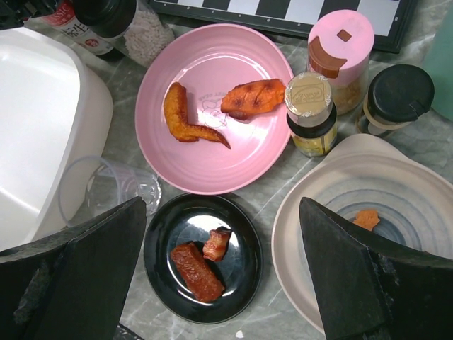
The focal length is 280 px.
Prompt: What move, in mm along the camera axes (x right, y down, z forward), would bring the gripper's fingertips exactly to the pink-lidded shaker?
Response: (87, -115, 54)

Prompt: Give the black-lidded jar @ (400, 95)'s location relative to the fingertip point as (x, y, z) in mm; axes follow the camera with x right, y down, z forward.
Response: (122, -69, 41)

